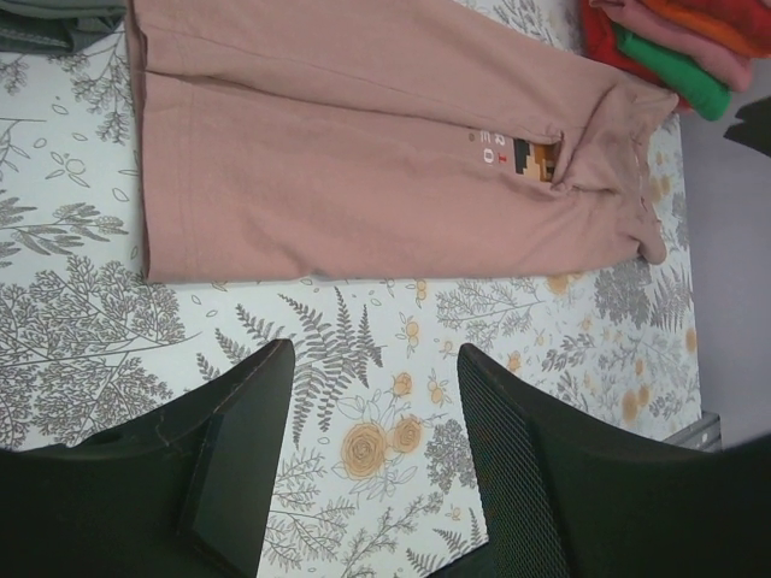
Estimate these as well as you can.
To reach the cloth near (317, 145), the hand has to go left.
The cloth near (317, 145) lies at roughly 326 mm from the camera.
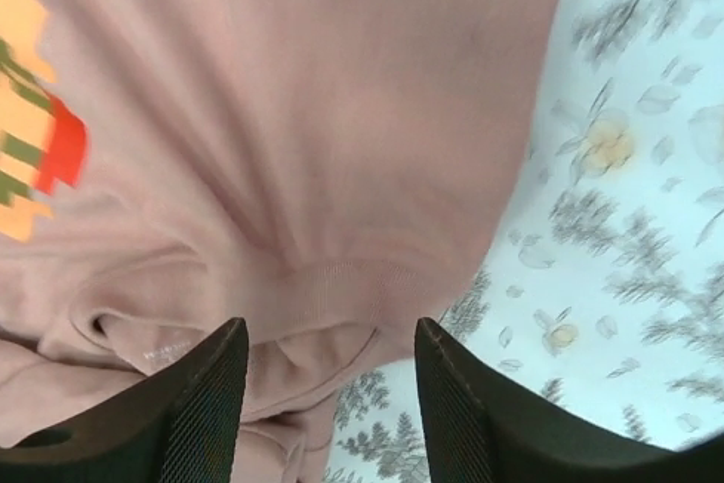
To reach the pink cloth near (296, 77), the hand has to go left.
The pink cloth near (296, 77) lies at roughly 175 mm from the camera.
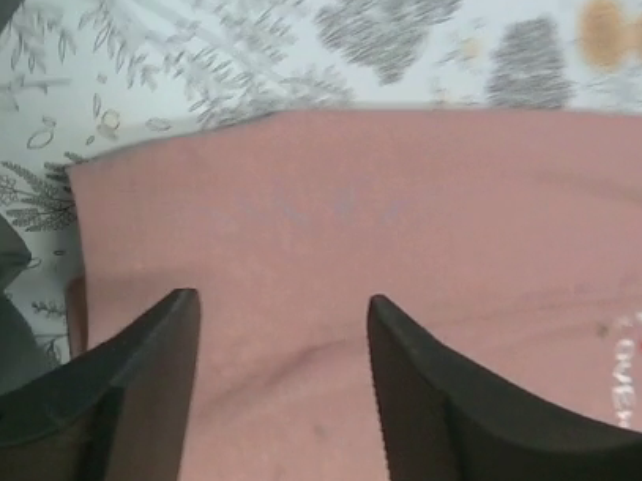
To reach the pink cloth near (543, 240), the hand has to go right.
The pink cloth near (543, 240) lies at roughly 312 mm from the camera.
